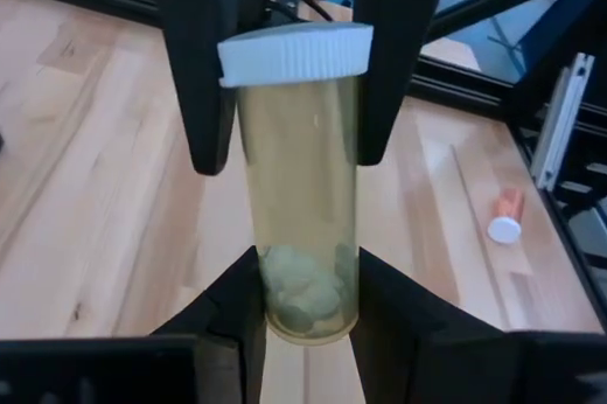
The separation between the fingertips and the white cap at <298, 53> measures 6.6cm.
